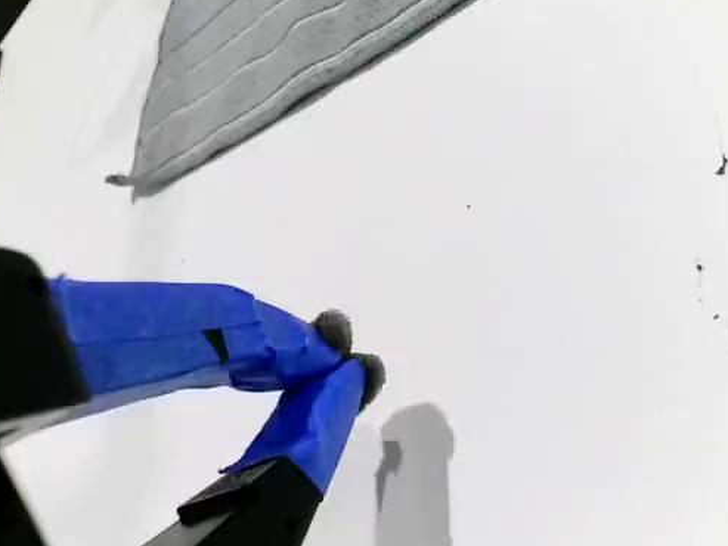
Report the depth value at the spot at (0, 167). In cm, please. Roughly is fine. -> 55 centimeters
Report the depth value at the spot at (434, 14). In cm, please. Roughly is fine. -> 20 centimeters
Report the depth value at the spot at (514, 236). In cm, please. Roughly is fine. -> 15 centimeters
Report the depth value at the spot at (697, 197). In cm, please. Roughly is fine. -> 12 centimeters
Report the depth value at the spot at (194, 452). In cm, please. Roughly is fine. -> 22 centimeters
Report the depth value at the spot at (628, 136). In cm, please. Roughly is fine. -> 14 centimeters
